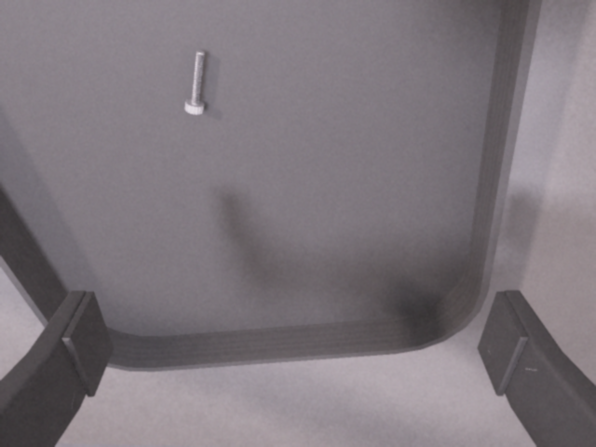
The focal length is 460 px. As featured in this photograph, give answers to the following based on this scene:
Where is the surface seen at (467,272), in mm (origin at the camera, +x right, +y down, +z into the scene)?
(86, 25, 233)

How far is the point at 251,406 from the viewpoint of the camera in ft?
1.068

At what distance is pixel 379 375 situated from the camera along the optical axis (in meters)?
0.302

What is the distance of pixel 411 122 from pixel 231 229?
97 millimetres

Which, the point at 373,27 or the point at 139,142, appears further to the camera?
the point at 139,142

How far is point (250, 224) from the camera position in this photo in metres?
0.220

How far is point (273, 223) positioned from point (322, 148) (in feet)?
0.151

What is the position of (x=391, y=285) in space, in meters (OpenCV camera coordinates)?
(0.050, 0.033, 0.245)

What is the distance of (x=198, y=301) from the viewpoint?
0.831ft

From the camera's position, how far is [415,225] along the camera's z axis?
0.722 feet

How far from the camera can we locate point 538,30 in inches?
6.59

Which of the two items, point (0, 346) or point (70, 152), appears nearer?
point (70, 152)

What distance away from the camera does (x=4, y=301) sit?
10.18 inches

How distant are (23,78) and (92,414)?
0.834ft

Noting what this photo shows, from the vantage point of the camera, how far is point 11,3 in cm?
16.0

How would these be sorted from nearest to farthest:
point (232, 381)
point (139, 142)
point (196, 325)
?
1. point (139, 142)
2. point (196, 325)
3. point (232, 381)

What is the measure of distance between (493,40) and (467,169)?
55 mm
